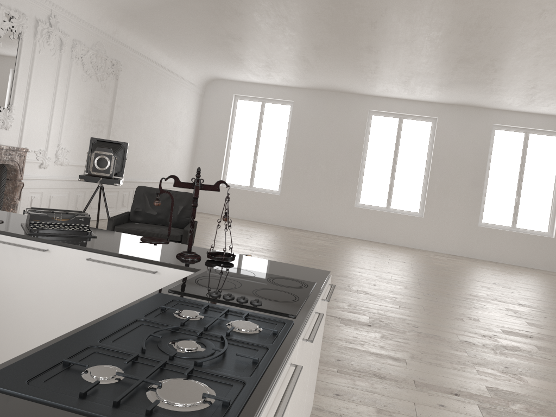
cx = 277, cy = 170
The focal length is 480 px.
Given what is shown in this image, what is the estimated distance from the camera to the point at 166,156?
11.9 meters

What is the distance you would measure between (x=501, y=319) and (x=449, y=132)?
23.6ft

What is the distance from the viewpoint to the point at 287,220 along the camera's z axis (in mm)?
13152

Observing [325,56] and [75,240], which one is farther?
[325,56]

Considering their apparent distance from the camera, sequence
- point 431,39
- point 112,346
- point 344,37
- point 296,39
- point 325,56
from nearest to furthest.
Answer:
point 112,346 → point 431,39 → point 344,37 → point 296,39 → point 325,56

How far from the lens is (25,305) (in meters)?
2.49

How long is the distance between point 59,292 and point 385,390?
2273 millimetres

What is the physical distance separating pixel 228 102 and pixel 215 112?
49 cm

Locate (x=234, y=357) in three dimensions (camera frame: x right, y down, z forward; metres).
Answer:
(-0.12, 0.51, 1.30)

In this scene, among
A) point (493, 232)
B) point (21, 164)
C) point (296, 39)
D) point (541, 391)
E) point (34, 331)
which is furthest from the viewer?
point (493, 232)

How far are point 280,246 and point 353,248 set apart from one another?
2.12 meters

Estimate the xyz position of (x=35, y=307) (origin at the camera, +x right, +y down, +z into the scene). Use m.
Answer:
(-1.25, 0.71, 2.48)

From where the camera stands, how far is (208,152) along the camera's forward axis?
13670 millimetres

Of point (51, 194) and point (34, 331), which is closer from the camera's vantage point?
point (34, 331)

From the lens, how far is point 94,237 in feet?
8.97

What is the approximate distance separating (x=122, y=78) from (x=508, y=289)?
8.13 m

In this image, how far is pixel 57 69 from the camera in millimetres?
7601

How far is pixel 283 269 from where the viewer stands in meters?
2.62

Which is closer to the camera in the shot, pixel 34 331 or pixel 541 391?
pixel 34 331

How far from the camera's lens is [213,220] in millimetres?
12154

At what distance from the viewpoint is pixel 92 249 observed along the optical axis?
2.43m

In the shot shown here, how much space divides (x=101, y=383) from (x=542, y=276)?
11626 mm

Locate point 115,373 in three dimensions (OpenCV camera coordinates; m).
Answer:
(-0.37, 0.46, 1.09)
